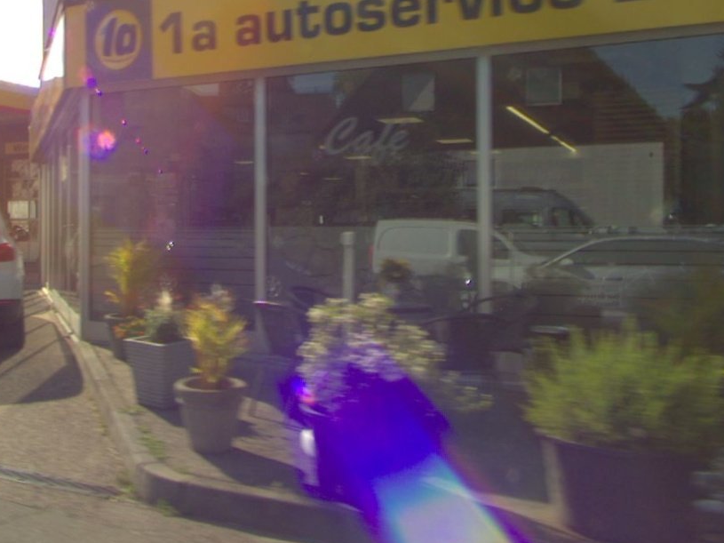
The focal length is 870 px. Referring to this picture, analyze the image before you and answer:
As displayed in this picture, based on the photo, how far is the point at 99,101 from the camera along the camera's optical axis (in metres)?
9.52

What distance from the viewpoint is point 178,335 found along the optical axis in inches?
232

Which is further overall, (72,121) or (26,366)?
(72,121)

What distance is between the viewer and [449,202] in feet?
67.7

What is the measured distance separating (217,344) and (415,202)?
53.6 feet

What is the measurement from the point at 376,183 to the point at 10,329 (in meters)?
13.5

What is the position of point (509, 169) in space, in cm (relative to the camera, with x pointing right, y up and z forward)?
(313, 218, 2009)

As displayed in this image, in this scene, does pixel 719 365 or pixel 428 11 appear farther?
pixel 428 11

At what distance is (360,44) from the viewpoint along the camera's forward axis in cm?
716

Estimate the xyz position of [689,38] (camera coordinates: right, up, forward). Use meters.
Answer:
(2.24, 1.58, 6.60)

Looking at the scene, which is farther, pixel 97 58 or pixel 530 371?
pixel 97 58

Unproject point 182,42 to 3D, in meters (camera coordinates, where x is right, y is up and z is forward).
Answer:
(-1.62, 2.00, 7.68)

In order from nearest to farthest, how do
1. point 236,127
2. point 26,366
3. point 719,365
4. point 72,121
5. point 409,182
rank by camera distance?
point 719,365 < point 26,366 < point 72,121 < point 236,127 < point 409,182

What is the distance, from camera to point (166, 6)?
775cm

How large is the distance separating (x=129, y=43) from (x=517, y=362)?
4.36m

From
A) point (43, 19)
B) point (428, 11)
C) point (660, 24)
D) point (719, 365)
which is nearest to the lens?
point (719, 365)

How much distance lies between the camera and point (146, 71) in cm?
781

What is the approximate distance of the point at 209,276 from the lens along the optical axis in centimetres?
805

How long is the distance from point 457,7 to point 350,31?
0.86 m

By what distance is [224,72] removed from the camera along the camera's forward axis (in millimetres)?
7596

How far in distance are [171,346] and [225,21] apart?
310 centimetres

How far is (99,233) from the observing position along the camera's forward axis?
9.36 m

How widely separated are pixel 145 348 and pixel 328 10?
3194 mm
